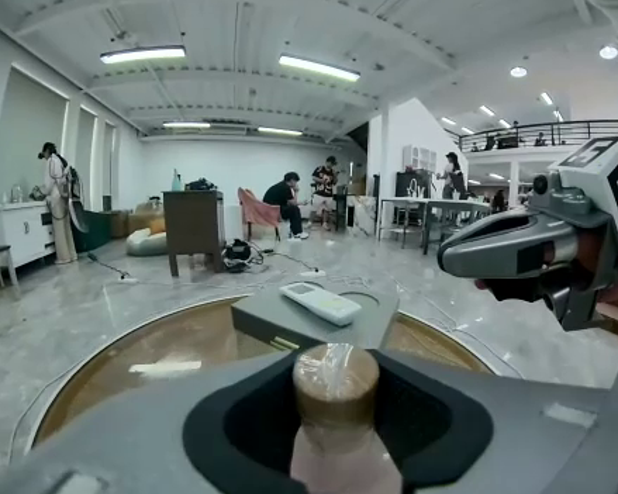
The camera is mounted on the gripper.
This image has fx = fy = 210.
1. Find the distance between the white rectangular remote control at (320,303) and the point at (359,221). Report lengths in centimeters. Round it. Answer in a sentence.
The white rectangular remote control at (320,303) and the point at (359,221) sit about 410 centimeters from each other.
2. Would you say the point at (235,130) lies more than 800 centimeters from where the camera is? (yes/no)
No
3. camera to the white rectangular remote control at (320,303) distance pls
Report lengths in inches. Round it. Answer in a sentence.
The distance from the camera to the white rectangular remote control at (320,303) is 12 inches.
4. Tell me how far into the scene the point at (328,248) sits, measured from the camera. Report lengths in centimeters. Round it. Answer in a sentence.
The point at (328,248) sits 306 centimeters from the camera.
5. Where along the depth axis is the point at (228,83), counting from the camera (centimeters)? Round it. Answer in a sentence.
The distance from the camera to the point at (228,83) is 337 centimeters.
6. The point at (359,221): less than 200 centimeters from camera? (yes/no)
No
